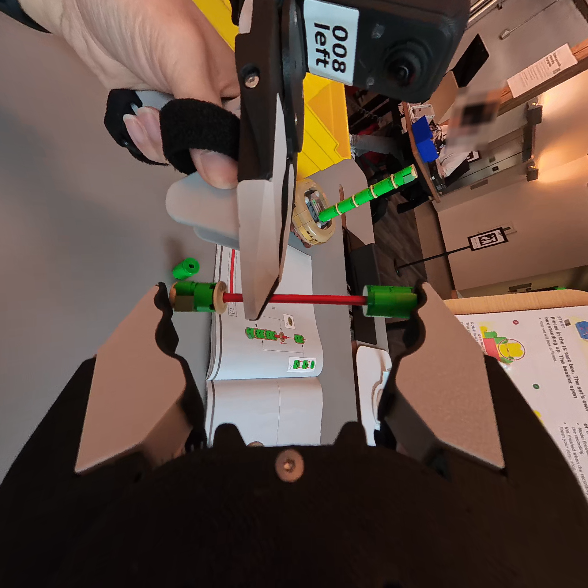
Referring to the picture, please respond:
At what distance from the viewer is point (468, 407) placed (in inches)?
2.56

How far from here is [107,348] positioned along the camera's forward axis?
0.272 ft

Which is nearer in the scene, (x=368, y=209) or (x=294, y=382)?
(x=294, y=382)

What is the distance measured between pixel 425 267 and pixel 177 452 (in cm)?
516.6

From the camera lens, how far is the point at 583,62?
2.21 m

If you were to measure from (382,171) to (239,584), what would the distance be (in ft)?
10.97

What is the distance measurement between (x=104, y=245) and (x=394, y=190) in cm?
252.9

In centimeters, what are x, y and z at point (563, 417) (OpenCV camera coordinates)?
(33.4, 15.2, 30.5)

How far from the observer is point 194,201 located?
0.401 ft

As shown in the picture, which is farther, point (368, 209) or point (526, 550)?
point (368, 209)

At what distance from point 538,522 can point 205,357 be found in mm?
236

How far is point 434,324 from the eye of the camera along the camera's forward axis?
0.09m

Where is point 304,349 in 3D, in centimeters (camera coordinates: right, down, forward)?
(1.4, 7.6, 33.6)

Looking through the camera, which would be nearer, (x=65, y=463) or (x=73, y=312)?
(x=65, y=463)

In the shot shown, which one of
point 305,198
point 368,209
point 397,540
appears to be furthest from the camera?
point 368,209

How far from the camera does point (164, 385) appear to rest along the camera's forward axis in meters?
0.07

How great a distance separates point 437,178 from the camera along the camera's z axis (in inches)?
87.14

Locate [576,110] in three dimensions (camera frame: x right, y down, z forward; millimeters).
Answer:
(5156, -3360, 4507)

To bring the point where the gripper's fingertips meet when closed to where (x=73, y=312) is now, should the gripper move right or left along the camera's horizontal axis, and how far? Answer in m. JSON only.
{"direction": "left", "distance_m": 0.154}

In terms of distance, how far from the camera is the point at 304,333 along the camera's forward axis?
0.35 m

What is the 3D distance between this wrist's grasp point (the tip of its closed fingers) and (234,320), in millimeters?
136

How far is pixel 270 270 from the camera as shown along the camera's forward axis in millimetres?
119

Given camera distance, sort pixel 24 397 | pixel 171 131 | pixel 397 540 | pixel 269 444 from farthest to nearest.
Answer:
1. pixel 269 444
2. pixel 24 397
3. pixel 171 131
4. pixel 397 540

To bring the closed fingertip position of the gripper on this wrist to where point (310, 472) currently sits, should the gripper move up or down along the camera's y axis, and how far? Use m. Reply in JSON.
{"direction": "down", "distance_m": 0.049}

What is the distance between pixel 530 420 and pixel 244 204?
0.12 m

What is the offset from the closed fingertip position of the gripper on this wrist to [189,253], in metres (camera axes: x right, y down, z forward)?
(-0.106, -0.028, 0.100)

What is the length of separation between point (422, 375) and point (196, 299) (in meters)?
0.10
